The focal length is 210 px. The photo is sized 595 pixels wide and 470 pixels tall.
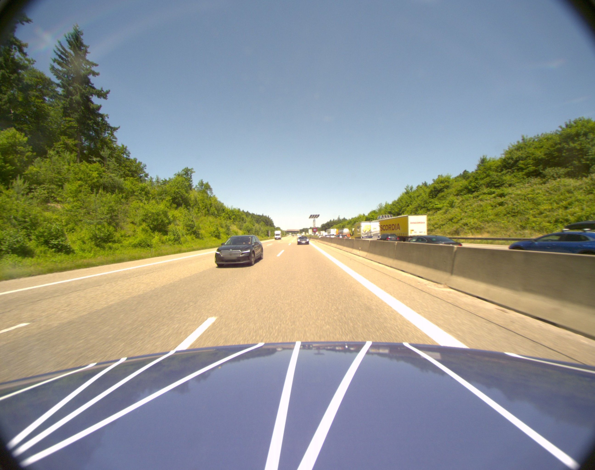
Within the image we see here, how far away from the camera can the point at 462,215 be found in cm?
3569

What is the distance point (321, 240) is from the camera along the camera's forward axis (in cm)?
4046

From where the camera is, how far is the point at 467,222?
31.8m

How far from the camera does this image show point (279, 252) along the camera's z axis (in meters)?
19.8

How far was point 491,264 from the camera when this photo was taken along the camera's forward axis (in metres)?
4.56

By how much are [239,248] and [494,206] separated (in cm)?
3909

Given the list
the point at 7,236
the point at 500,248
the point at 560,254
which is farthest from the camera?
the point at 500,248

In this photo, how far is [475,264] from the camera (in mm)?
4932

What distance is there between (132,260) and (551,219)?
128ft

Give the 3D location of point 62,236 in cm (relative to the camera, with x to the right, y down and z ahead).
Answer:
(-1623, -7, 1438)

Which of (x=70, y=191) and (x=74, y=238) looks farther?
(x=70, y=191)

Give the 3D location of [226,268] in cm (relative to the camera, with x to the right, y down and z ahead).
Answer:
(-373, 162, 1076)

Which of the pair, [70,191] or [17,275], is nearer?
[17,275]

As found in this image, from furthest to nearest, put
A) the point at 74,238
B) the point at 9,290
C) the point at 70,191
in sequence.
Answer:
the point at 70,191 → the point at 74,238 → the point at 9,290

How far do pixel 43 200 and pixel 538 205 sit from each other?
1982 inches

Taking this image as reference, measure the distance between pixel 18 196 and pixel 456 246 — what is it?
90.7 ft

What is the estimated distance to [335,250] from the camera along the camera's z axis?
66.2 feet

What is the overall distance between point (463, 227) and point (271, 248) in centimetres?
2923

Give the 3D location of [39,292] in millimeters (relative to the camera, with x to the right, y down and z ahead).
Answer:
(-8721, 1837, 7027)

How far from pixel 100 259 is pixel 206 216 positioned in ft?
127

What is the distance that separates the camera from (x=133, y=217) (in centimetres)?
2508

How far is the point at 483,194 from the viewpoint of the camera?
36.1 metres

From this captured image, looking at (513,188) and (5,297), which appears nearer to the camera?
(5,297)
